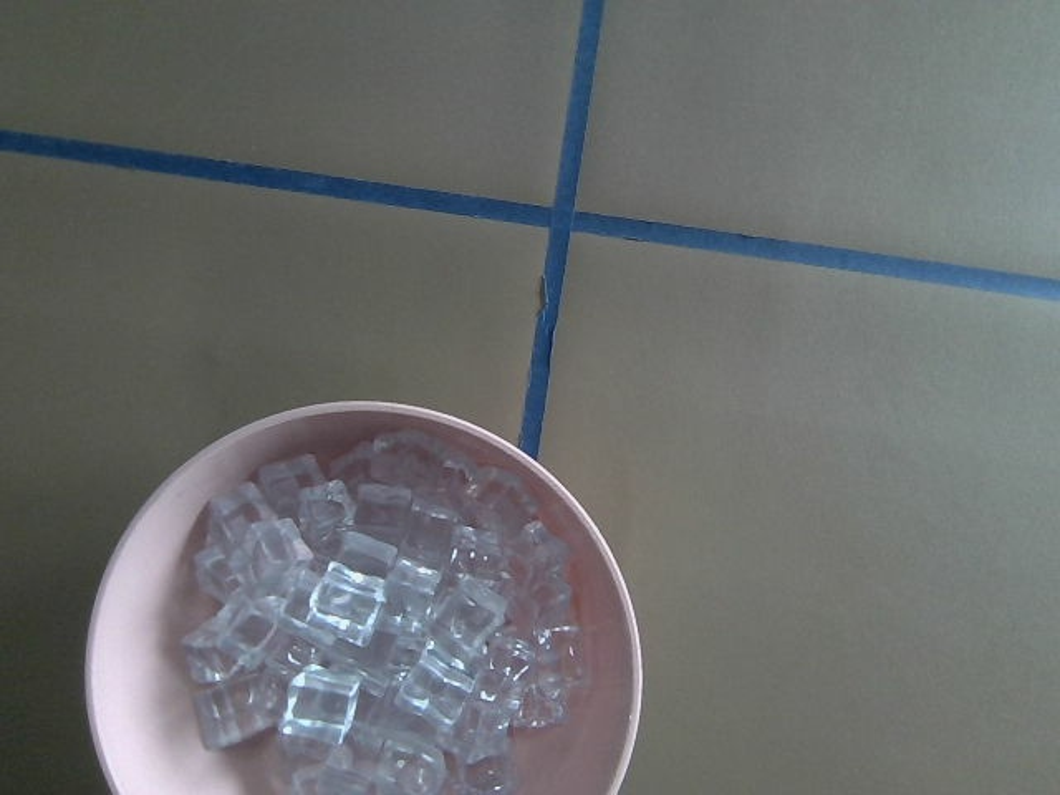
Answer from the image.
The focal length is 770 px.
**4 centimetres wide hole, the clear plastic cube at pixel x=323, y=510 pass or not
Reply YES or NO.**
YES

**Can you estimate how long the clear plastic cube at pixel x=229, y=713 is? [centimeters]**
My estimate is 3.7 centimetres.

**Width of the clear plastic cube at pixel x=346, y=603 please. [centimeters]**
Maybe 2.8 centimetres.

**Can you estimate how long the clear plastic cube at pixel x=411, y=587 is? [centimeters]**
I'd put the clear plastic cube at pixel x=411, y=587 at 2.9 centimetres.

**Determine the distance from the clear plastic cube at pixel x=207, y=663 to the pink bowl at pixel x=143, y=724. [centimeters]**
approx 3.3 centimetres

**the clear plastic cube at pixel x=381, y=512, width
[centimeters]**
2.2 centimetres, roughly.

